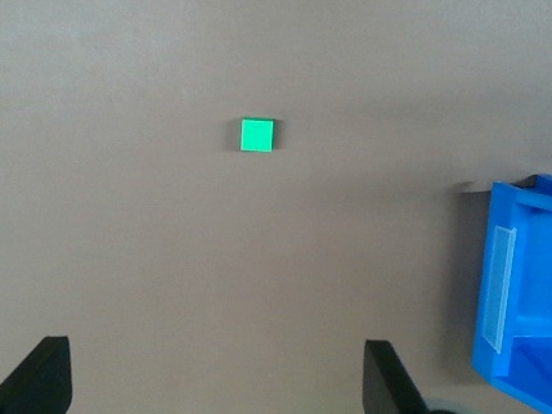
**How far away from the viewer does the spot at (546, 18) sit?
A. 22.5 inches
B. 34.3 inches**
A. 22.5 inches

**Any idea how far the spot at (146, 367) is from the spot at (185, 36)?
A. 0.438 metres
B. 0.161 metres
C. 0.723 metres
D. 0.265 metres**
A. 0.438 metres

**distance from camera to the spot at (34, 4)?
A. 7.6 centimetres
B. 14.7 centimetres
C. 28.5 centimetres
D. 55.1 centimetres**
D. 55.1 centimetres

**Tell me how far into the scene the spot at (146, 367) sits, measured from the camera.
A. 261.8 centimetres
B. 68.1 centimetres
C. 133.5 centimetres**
B. 68.1 centimetres

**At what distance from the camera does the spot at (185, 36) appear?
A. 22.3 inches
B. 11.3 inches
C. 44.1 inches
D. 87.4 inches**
A. 22.3 inches

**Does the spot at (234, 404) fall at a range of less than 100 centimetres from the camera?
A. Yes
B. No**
A. Yes

